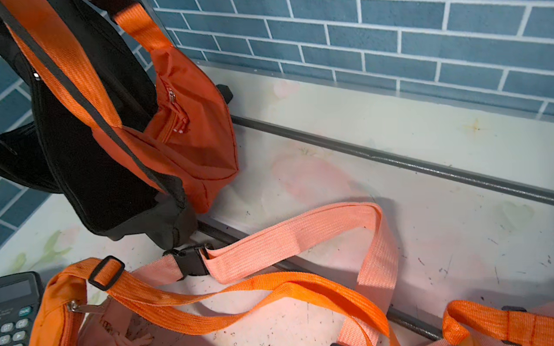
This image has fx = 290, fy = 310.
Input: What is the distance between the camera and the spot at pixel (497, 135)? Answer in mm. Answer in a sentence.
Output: From the viewpoint of this photo, the spot at pixel (497, 135) is 380 millimetres away.
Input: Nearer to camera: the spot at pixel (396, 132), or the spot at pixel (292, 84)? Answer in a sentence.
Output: Of the spot at pixel (292, 84) and the spot at pixel (396, 132), the one nearer the lens is the spot at pixel (396, 132).
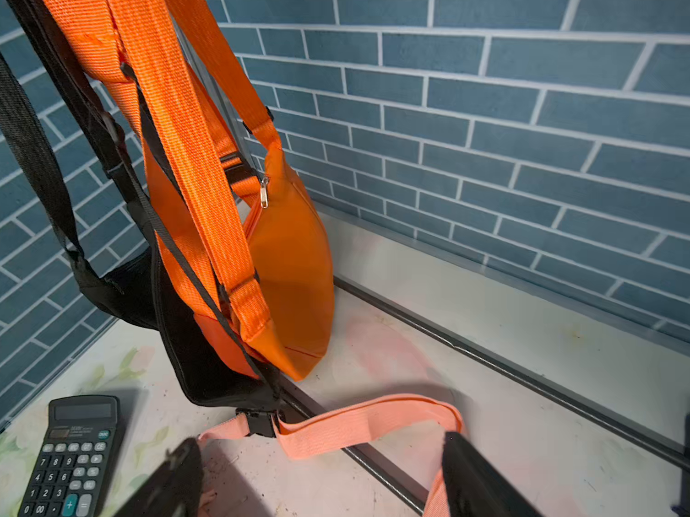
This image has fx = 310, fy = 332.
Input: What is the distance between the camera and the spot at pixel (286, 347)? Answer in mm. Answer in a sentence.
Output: From the viewpoint of this photo, the spot at pixel (286, 347) is 314 millimetres away.
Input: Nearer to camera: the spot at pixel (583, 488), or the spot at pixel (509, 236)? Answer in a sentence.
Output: Of the spot at pixel (509, 236) and the spot at pixel (583, 488), the one nearer the lens is the spot at pixel (583, 488).
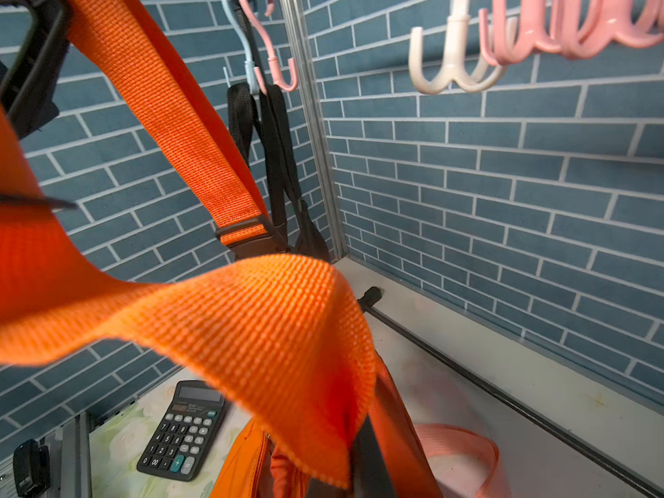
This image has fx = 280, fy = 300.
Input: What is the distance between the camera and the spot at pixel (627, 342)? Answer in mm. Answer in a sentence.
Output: From the viewpoint of this photo, the spot at pixel (627, 342) is 419 millimetres away.
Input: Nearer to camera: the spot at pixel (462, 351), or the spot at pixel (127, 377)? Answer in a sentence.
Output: Of the spot at pixel (127, 377) and the spot at pixel (462, 351), the one nearer the lens is the spot at pixel (462, 351).
